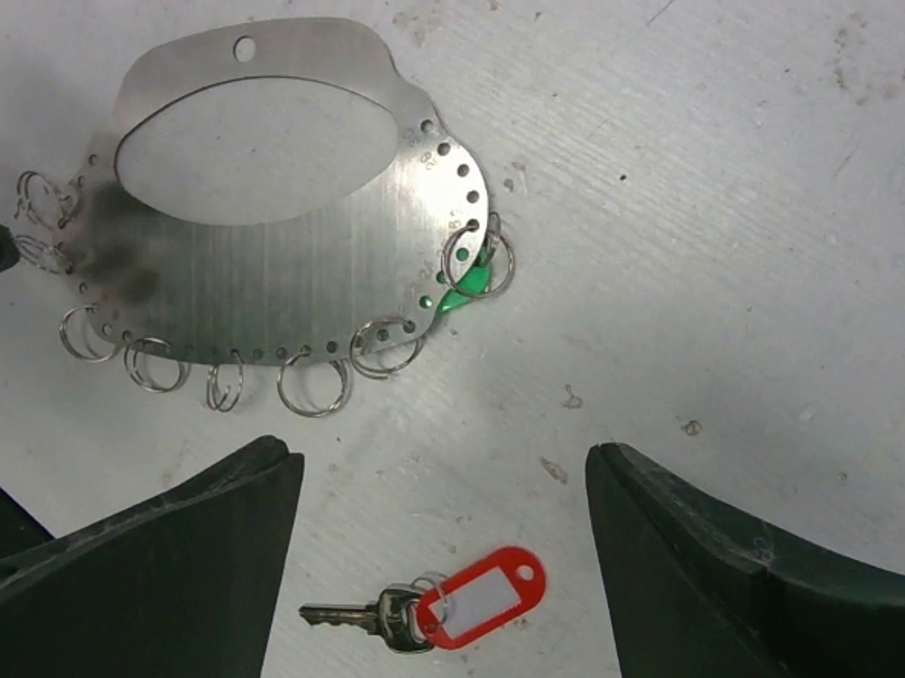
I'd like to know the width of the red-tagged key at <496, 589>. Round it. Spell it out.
two centimetres
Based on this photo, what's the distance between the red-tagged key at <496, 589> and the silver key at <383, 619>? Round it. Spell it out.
four centimetres
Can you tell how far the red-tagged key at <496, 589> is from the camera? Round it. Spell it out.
twenty-two centimetres
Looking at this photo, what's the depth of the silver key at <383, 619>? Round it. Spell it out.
twenty-four centimetres
